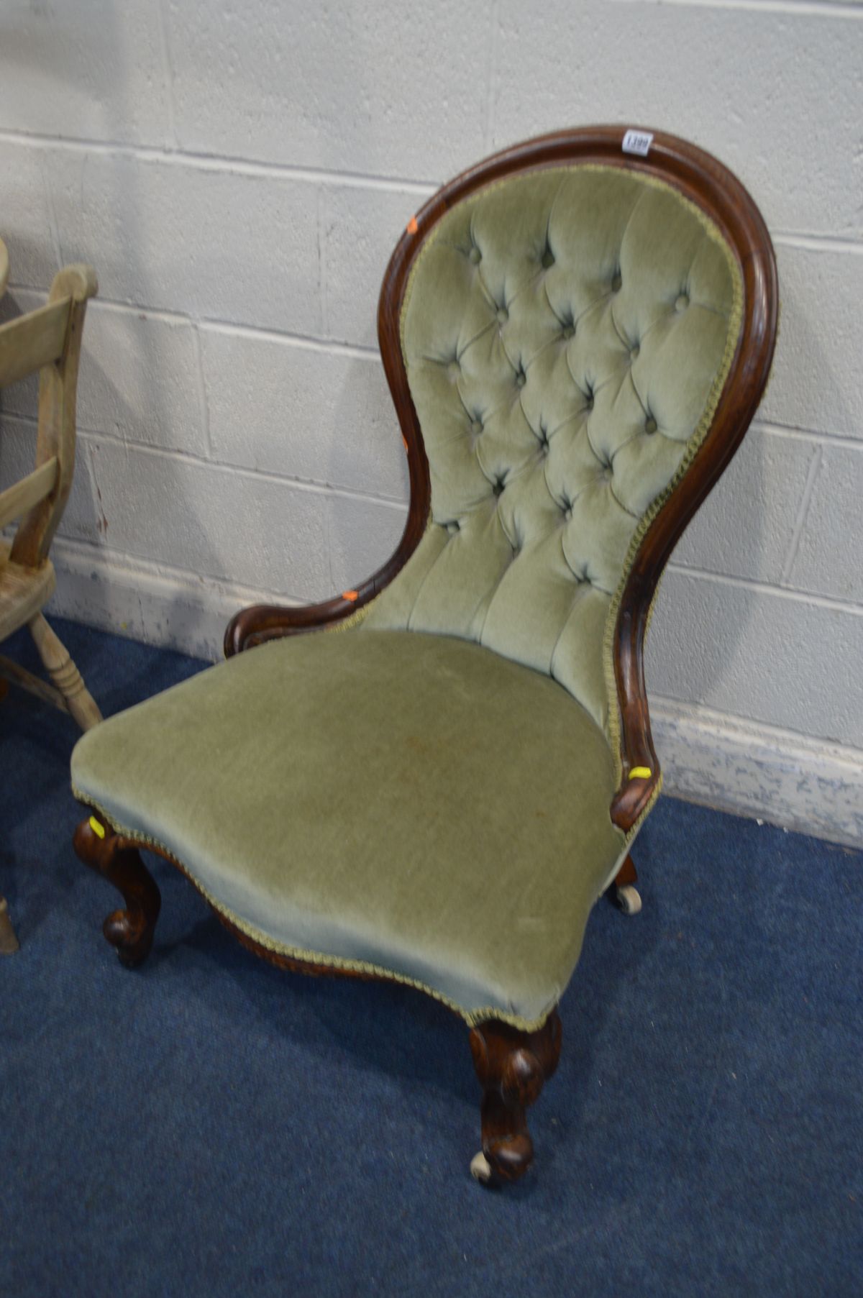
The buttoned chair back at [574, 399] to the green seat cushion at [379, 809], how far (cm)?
about 46.8 centimetres

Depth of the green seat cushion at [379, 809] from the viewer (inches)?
about 51.6 inches

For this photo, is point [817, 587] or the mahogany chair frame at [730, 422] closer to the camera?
the mahogany chair frame at [730, 422]

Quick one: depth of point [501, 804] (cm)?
about 132.0 centimetres

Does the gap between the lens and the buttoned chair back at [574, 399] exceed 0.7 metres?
yes

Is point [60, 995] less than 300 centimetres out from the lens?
yes

